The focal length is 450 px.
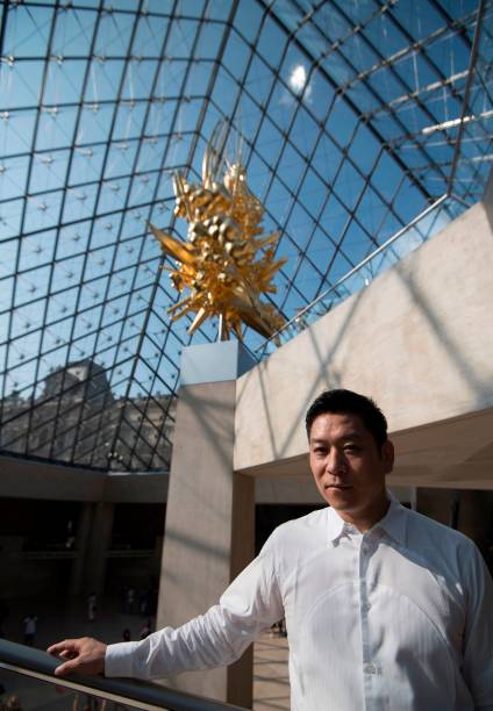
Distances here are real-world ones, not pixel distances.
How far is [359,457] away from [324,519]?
0.77 feet

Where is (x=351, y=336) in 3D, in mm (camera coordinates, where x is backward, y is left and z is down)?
(-4516, -1053, -192)

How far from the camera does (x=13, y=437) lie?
21641 millimetres

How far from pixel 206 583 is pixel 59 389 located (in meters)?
20.8

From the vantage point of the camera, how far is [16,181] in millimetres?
16172

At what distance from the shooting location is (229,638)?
1.32 m

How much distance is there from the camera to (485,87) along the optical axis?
12.7 feet

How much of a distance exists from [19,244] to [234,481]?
51.4ft

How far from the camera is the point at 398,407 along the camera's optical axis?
3648 mm

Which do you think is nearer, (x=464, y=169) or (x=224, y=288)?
(x=464, y=169)

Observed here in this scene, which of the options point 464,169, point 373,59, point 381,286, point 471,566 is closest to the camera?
point 471,566

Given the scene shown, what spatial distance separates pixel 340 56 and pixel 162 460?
77.4 ft

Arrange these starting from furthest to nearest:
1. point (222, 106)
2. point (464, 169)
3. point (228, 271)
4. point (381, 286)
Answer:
1. point (222, 106)
2. point (228, 271)
3. point (464, 169)
4. point (381, 286)

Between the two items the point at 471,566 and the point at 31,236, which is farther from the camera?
the point at 31,236

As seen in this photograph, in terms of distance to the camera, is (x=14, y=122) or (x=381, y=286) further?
(x=14, y=122)

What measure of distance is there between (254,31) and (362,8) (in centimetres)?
550

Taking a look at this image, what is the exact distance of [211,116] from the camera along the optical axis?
2316 centimetres

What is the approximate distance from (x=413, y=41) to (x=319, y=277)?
1019 centimetres

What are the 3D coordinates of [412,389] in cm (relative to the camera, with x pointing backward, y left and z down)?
(-356, -131, 27)

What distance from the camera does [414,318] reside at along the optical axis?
12.0 ft

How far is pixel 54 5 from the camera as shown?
44.6ft

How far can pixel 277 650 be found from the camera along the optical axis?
36.7ft

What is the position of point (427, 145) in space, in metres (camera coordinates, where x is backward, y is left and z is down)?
(-18.20, -7.30, -8.47)
